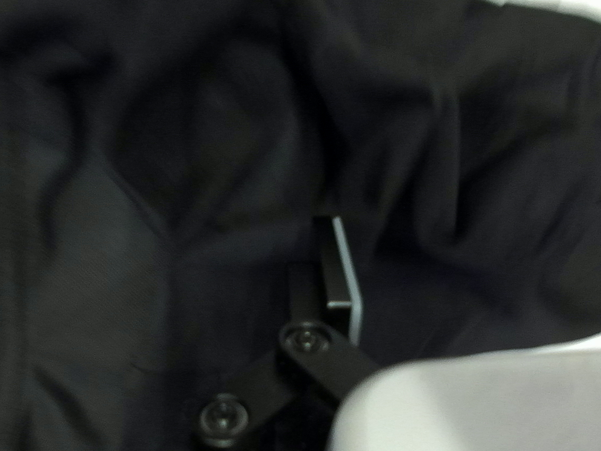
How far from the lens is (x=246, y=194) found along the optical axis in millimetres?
198

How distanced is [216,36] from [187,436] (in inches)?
4.71

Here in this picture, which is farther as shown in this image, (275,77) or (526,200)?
(526,200)

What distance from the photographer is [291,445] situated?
105 millimetres

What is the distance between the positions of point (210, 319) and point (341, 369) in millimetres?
118

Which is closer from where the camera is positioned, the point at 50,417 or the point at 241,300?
the point at 50,417

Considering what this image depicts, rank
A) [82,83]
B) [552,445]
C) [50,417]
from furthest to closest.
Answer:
[50,417]
[82,83]
[552,445]

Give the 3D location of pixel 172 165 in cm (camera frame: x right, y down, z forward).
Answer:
(-4.2, -2.0, 18.0)

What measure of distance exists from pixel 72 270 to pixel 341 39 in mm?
125

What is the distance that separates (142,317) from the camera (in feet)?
0.65

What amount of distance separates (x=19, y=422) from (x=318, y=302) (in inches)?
5.02

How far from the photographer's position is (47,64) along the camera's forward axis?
0.15 m

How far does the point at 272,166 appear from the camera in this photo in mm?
197

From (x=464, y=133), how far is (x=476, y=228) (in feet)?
0.15

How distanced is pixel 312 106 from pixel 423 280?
0.368 ft

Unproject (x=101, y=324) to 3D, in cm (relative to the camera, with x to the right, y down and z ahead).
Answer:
(-7.1, 3.5, 19.5)

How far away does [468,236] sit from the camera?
26.9 centimetres

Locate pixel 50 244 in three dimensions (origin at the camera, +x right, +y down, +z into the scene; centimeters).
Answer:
(-8.9, 0.7, 19.3)

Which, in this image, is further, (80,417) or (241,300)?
(241,300)

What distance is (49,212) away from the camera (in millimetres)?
190

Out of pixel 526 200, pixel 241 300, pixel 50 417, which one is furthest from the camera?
pixel 526 200

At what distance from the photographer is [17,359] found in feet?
0.62

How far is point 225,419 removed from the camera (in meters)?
0.09
